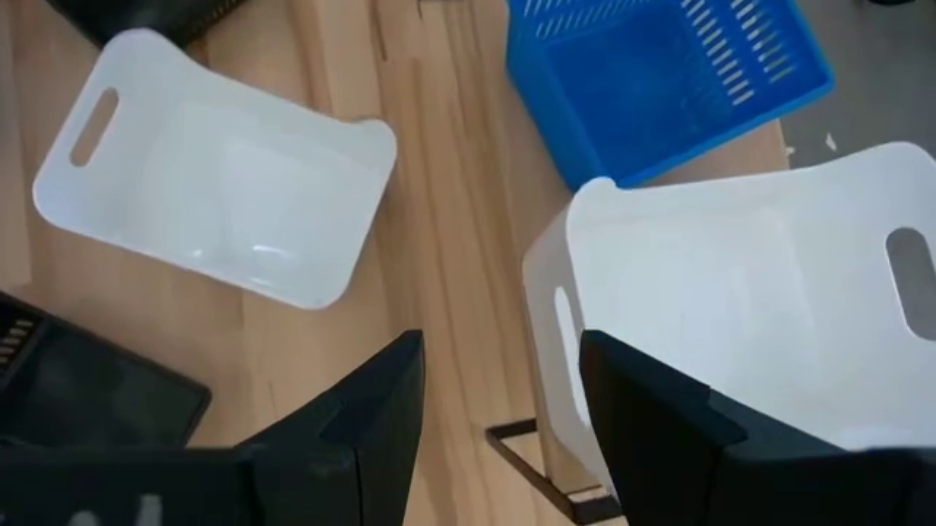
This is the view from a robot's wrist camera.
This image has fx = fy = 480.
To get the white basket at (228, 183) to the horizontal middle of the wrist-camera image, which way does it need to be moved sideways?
Right.
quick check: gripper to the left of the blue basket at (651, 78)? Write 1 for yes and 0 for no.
1
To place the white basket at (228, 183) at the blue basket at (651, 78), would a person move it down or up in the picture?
Up.
